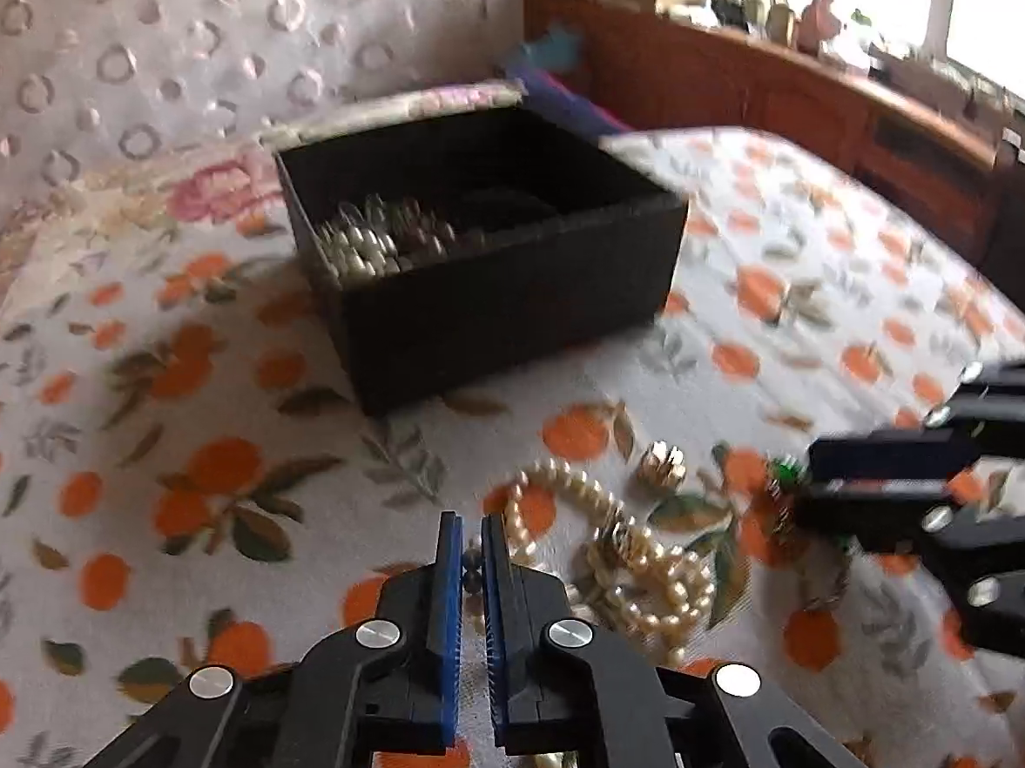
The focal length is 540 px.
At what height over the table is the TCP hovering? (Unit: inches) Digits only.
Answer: 0.7
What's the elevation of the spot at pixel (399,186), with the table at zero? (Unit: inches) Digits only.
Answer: 0.9
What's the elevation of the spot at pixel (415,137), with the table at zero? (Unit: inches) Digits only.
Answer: 1.8
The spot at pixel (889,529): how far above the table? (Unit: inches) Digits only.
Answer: 1.0
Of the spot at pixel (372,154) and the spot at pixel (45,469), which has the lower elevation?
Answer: spot at pixel (45,469)
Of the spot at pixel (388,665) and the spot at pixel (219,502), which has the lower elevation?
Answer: spot at pixel (219,502)
